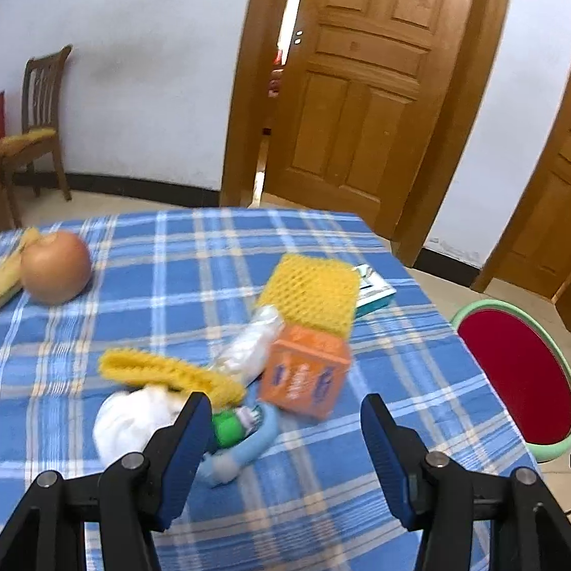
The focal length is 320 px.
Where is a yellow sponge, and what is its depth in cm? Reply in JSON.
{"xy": [312, 292], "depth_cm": 26.8}
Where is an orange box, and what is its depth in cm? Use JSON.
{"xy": [306, 368], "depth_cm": 18.9}
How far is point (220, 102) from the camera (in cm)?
107.7
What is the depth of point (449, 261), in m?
1.38
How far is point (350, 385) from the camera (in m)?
0.24
